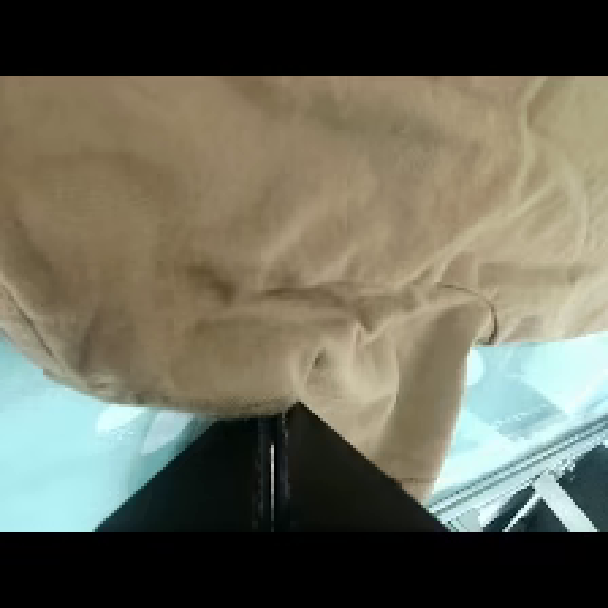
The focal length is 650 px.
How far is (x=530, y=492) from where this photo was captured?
0.591 meters

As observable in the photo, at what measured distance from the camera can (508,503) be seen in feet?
1.887

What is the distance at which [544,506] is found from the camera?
1.918 ft

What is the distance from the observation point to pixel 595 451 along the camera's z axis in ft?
2.116

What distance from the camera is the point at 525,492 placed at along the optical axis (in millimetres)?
585
